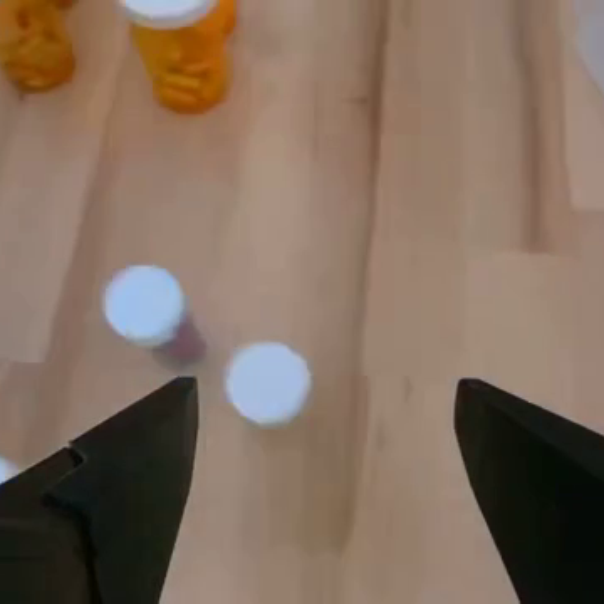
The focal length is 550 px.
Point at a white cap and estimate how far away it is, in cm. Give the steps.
Location: (265, 378)
Edge pixels: (225, 384), (309, 384)
Apparent size = 309 - 225 = 84 px
True size ≈ 2.7 cm
Depth = focal length · true size / apparent size = 550 · 2.7 / 84 = 17.7 cm
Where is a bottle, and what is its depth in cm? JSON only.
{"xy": [20, 27], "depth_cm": 24.6}
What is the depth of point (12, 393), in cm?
23.6
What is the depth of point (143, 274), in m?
0.186
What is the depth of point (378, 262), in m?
0.253
